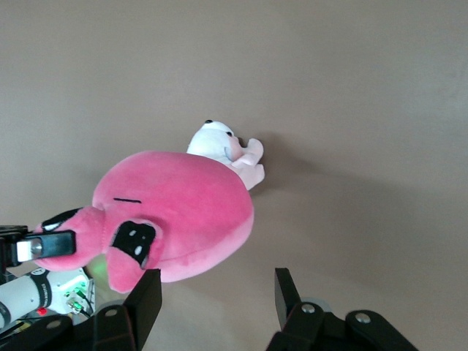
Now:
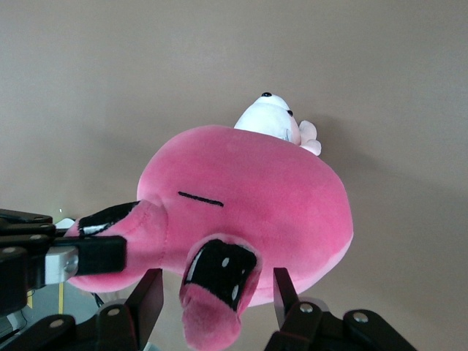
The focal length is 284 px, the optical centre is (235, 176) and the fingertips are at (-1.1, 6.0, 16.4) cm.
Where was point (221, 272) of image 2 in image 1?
[128, 239]
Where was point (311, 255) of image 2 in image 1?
[207, 231]
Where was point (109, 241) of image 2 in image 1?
[62, 233]
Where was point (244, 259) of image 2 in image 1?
[146, 231]
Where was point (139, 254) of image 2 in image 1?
[85, 241]
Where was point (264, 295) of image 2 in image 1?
[179, 263]
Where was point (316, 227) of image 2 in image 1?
[210, 211]
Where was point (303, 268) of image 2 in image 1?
[203, 241]
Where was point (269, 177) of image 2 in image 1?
[173, 180]
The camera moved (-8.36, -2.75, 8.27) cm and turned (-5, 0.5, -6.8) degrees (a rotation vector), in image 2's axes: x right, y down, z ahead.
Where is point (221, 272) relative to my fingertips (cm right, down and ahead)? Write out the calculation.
In image 1: (128, 239)
Lens distortion: small
Corrected for the turn = (128, 239) rotated by (5, -0.5, 6.8) degrees = (121, 201)
Shift in x = 121 − 221 = -100 px
Pixels from centre = 121 − 235 = -114 px
Depth = (focal length × move right − pixels from centre × move ahead) ÷ shift = (284 × (-8.36) − (-114) × 8.27) ÷ (-100) = (-2374.24 − (-942.78)) ÷ (-100) = -1431.46 ÷ (-100) = 14.3 cm
Right of the camera = (x − centre x) × depth ÷ focal length = (221 − 235) × 14.3 ÷ 284 = -0.7 cm
Down from the camera = (y − centre y) × depth ÷ focal length = (272 − 176) × 14.3 ÷ 284 = 4.8 cm
From the fingertips = (right, down, depth) − fingertips = (-0.7, 4.8, 14.3) − (-1.1, 6.0, 16.4) = (0.4, -1.2, -2.1) cm
If I closed now, would that point be between the fingertips? maybe
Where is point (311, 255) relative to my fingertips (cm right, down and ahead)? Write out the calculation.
In image 1: (207, 231)
Lens distortion: small
Corrected for the turn = (207, 231) rotated by (5, -0.5, 6.8) degrees = (200, 202)
Shift in x = 200 − 311 = -111 px
Pixels from centre = 200 − 235 = -35 px
Depth = (focal length × move right − pixels from centre × move ahead) ÷ shift = (284 × (-8.36) − (-35) × 8.27) ÷ (-111) = (-2374.24 − (-289.45)) ÷ (-111) = -2084.79 ÷ (-111) = 18.8 cm
Right of the camera = (x − centre x) × depth ÷ focal length = (311 − 235) × 18.8 ÷ 284 = 5.0 cm
Down from the camera = (y − centre y) × depth ÷ focal length = (255 − 176) × 18.8 ÷ 284 = 5.2 cm
From the fingertips = (right, down, depth) − fingertips = (5.0, 5.2, 18.8) − (-1.1, 6.0, 16.4) = (6.1, -0.8, 2.4) cm
If I closed now, would that point be between the fingertips? no
